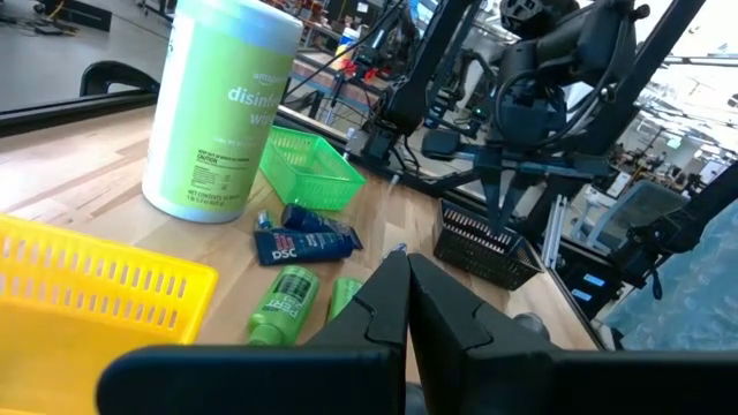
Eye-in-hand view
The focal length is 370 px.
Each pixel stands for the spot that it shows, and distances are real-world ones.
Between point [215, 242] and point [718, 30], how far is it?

4637 mm

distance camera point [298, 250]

392 mm

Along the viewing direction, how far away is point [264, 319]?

282 mm

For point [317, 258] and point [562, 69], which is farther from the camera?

Point [317, 258]

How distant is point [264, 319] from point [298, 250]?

117 mm

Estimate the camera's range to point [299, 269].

346 mm

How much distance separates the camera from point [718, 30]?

3278 mm

